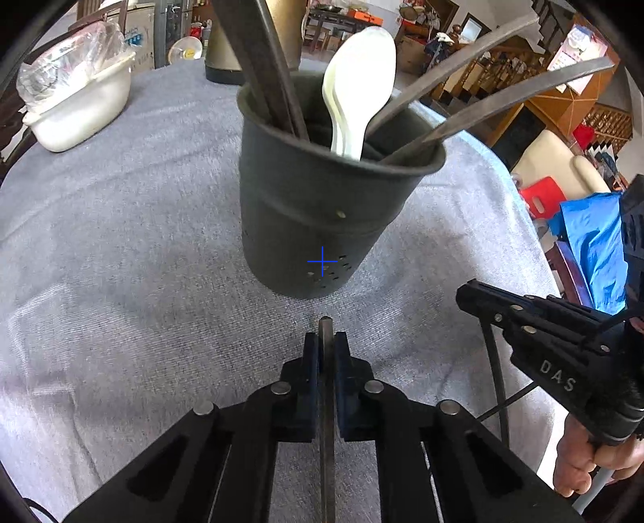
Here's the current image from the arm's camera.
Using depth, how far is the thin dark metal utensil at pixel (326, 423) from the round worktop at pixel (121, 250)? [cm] 15.5
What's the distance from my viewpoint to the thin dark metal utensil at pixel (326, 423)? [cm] 9.9
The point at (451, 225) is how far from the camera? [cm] 20.2
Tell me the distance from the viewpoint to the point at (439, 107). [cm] 200.3
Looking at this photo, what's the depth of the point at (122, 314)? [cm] 10.2
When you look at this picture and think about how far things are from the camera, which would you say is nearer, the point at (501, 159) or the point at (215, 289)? point at (215, 289)
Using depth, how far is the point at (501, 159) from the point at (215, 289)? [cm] 231.6
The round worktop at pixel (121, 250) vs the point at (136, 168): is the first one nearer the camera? Yes.
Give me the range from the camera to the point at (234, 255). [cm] 13.7
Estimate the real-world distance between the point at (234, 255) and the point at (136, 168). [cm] 13.0
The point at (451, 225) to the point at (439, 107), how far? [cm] 281.5
